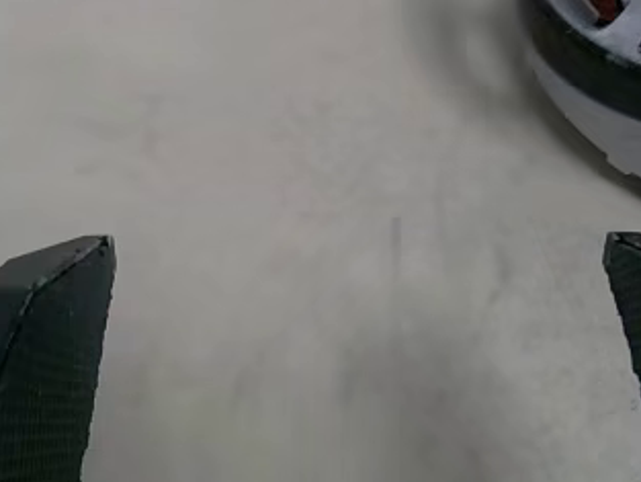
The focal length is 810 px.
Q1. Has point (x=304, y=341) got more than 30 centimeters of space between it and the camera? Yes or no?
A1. No

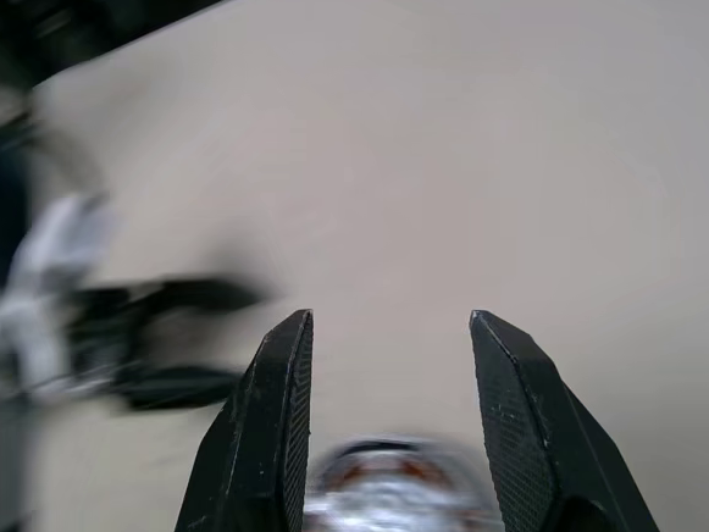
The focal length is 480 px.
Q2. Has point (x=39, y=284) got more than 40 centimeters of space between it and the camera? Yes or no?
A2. No

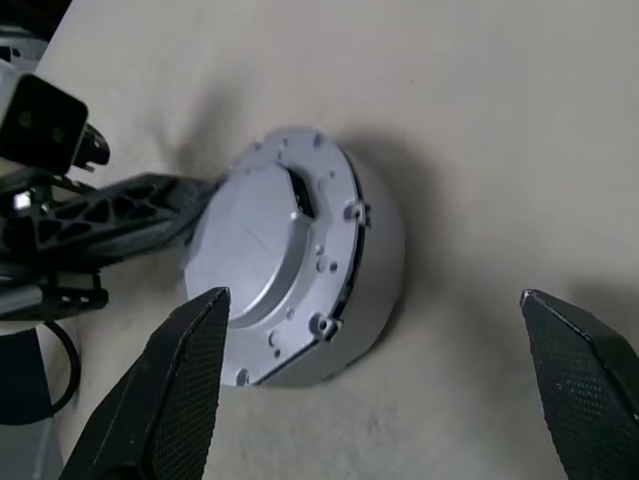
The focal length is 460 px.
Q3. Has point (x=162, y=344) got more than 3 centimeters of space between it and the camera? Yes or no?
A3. Yes

